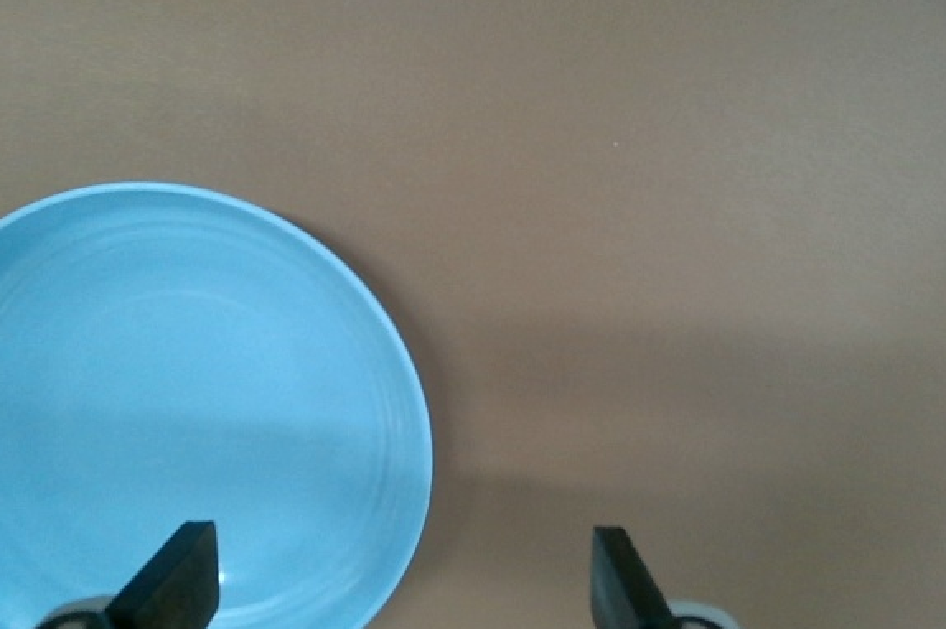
In camera coordinates, the blue plate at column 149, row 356 has a depth of 243 mm.
In the photo, the blue plate is found to the left of the gripper.
In my own camera frame, to point at the blue plate I have to go up.
